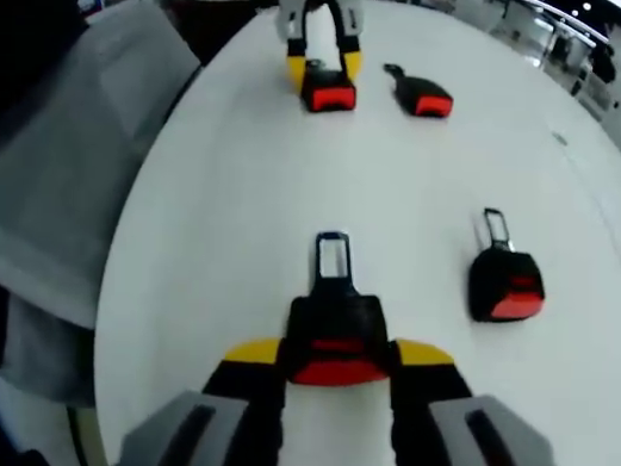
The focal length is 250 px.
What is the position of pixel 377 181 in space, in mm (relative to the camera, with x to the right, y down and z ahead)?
(52, -40, 188)

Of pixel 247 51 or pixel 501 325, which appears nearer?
pixel 501 325

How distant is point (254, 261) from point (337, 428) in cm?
11.2

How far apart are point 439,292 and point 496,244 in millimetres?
57

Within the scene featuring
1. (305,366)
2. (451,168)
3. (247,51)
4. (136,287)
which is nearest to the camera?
(305,366)

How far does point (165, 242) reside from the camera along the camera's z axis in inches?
6.51

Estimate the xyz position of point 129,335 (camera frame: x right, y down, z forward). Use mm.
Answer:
(-126, 70, 129)

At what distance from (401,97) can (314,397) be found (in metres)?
0.301

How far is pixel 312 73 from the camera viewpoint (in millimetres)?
237

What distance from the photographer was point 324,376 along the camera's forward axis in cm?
10.4

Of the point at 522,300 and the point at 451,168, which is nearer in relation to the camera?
the point at 522,300

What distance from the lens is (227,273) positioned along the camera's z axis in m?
0.153

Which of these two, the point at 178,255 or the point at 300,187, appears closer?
the point at 178,255

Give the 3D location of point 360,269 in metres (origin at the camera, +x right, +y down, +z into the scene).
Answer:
(0.031, 0.023, 0.152)

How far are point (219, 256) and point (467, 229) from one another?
0.180m

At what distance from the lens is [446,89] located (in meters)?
0.283

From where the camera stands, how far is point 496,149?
215 mm

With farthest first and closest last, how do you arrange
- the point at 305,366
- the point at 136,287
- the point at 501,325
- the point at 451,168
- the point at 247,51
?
1. the point at 247,51
2. the point at 451,168
3. the point at 136,287
4. the point at 501,325
5. the point at 305,366

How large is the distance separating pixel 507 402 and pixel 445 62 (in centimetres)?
53.7

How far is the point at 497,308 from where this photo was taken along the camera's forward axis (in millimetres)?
111

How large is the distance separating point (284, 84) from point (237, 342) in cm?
29.3

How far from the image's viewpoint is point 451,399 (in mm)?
54

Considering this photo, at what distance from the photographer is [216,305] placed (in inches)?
5.60
